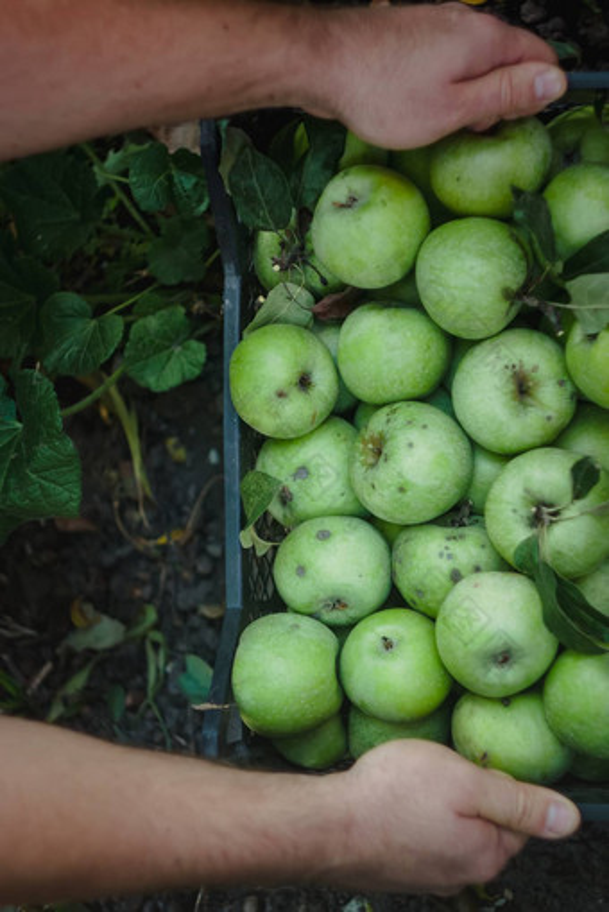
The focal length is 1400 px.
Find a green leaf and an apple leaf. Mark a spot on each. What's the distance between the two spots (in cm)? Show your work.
Green leaf: pixel (317, 160), depth ≈ 88.1 cm
Apple leaf: pixel (260, 190), depth ≈ 88.6 cm
Difference across the image ≈ 4.0 cm
Depth difference = 88.6 - 88.1 = 0.5 cm
Total distance = sqrt(difference across the image^2 + depth difference^2) = sqrt(4.0^2 + 0.5^2) = 4.0 cm
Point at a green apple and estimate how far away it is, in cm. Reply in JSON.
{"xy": [514, 391], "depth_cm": 81.9}
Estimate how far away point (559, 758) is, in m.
0.809
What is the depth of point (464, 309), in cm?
81.8
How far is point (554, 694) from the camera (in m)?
0.792
